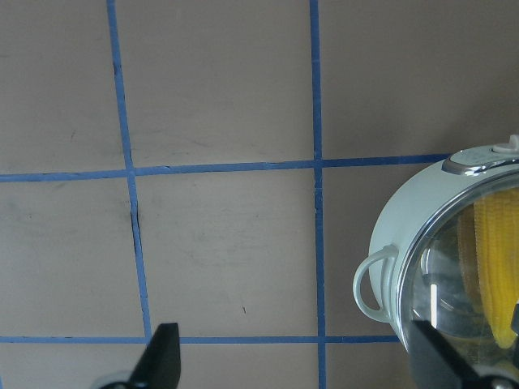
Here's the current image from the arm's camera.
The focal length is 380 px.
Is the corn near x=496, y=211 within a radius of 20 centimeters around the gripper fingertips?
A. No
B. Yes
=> A
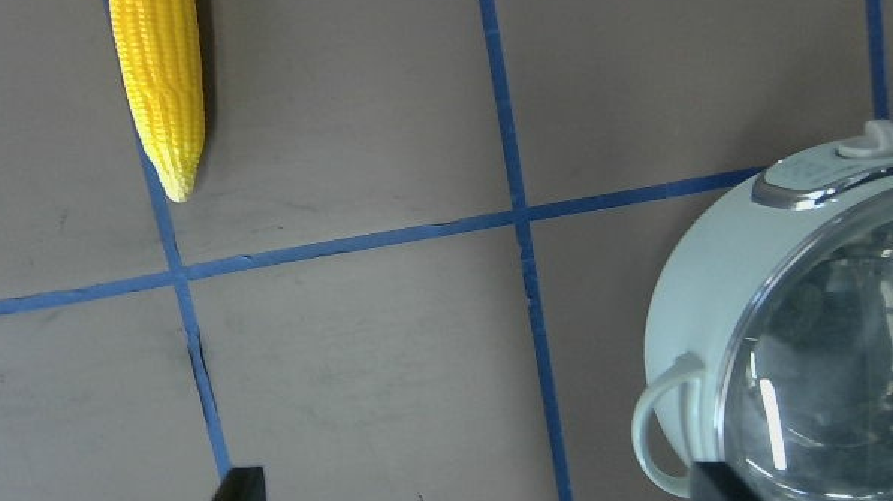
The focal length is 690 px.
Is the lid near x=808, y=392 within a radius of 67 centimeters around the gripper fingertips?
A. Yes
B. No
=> A
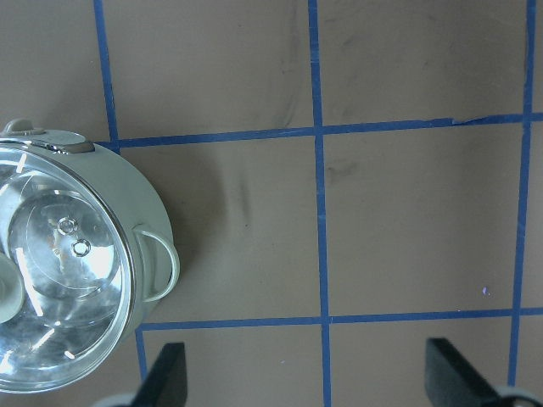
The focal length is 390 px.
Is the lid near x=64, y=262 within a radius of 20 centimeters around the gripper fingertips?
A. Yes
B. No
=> B
